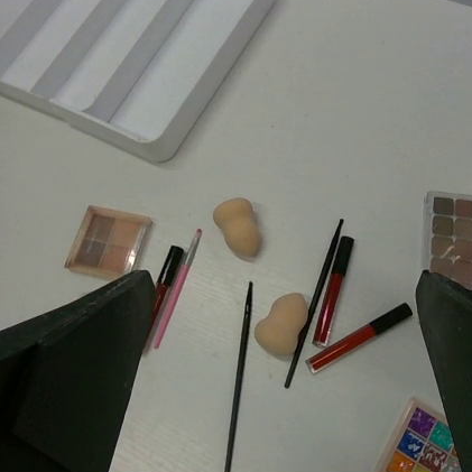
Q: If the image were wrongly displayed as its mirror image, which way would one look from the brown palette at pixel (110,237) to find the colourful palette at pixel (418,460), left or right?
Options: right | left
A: left
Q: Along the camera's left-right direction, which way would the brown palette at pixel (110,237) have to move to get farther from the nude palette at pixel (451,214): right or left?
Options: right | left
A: left
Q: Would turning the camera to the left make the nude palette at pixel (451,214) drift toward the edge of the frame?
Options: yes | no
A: yes
